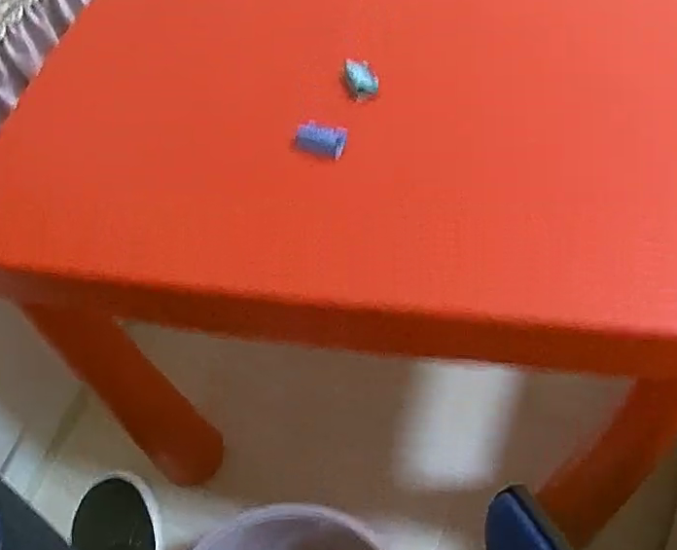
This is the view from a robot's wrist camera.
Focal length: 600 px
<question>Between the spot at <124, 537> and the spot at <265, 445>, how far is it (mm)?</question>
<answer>About 208 mm.</answer>
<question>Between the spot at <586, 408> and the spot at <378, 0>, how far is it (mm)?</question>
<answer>About 533 mm.</answer>
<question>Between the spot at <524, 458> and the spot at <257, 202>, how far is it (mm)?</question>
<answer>About 512 mm.</answer>
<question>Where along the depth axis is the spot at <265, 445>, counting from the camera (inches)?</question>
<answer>It's roughly 28 in from the lens.</answer>
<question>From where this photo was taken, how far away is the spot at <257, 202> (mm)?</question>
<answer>It's 311 mm away.</answer>
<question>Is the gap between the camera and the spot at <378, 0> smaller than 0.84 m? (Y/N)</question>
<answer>Y.</answer>
